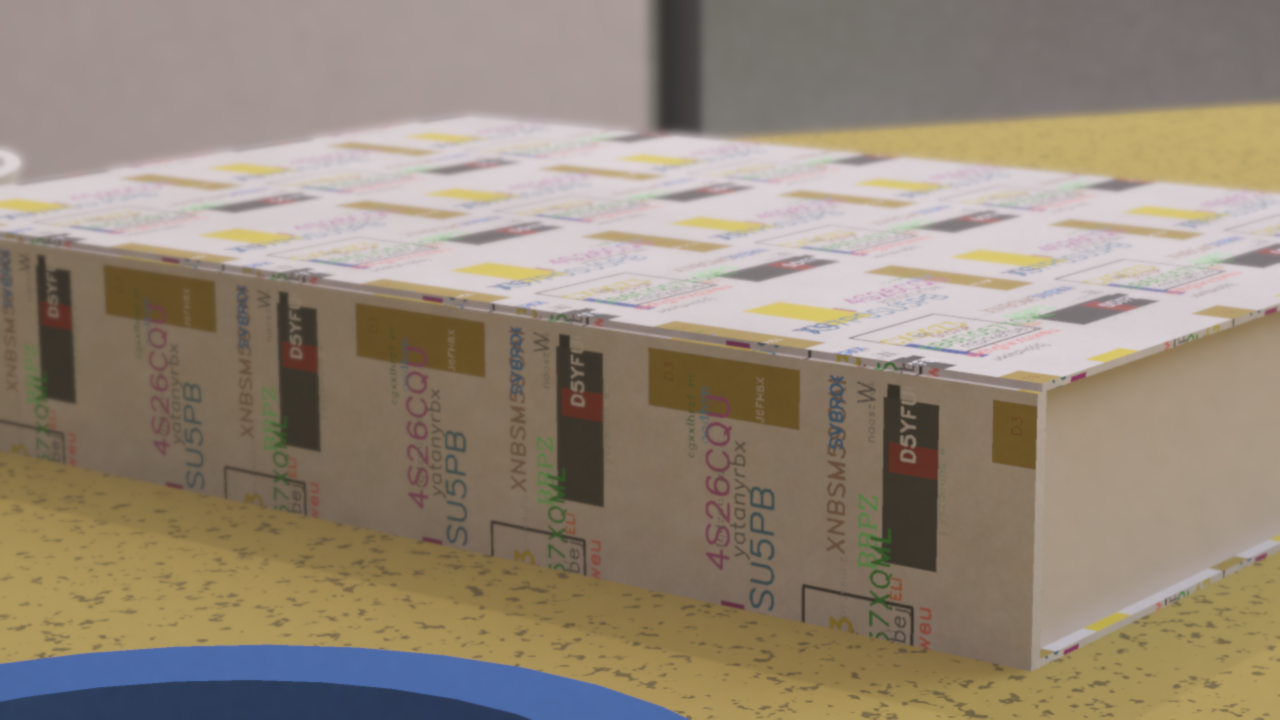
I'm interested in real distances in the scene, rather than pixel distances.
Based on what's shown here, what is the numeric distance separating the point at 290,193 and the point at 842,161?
0.10 meters

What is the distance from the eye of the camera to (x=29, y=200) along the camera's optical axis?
0.47 metres

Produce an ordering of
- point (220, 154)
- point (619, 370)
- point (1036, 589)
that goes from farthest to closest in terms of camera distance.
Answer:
point (220, 154), point (619, 370), point (1036, 589)

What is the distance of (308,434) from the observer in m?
0.41

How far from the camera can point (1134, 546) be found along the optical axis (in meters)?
0.36

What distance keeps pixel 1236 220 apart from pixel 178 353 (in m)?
0.16

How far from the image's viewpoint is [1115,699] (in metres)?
0.33

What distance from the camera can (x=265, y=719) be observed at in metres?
0.26

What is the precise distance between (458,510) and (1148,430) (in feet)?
0.31

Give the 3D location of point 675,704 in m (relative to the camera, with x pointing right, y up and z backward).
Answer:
(0.004, -0.039, -0.331)

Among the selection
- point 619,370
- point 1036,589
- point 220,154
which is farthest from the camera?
point 220,154

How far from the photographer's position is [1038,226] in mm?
444

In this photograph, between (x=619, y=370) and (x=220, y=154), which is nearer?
(x=619, y=370)

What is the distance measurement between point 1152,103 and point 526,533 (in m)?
1.39

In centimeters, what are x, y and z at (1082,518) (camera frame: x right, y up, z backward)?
(5.3, -1.9, -35.2)

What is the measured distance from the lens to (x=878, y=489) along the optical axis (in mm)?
351

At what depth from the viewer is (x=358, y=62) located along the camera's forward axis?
10.667 feet

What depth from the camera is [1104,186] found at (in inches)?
19.02

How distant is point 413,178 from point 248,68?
9.280ft

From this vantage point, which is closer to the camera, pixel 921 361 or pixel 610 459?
pixel 921 361

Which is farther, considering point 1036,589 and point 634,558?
point 634,558

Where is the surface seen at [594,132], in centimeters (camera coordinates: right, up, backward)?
(-0.9, 4.3, -55.2)

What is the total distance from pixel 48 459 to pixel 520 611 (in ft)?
0.36
